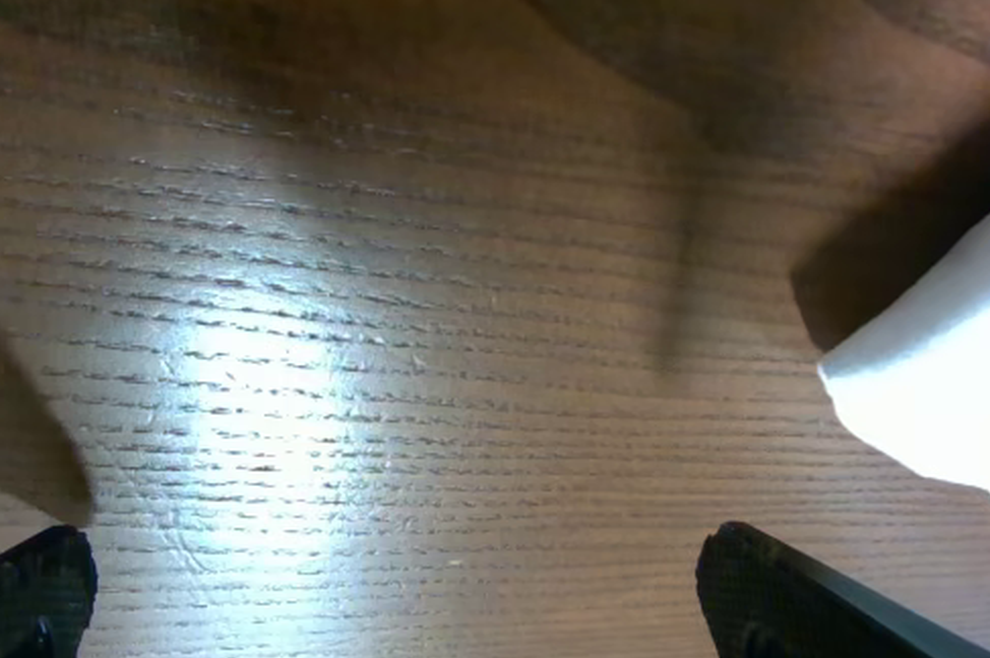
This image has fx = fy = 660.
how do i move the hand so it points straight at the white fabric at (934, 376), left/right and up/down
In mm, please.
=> right by 86 millimetres, then up by 19 millimetres
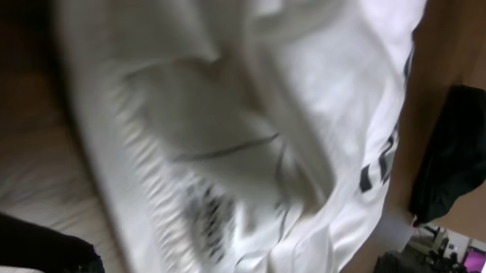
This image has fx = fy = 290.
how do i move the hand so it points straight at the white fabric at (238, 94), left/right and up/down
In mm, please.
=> right by 1 millimetre, then up by 53 millimetres
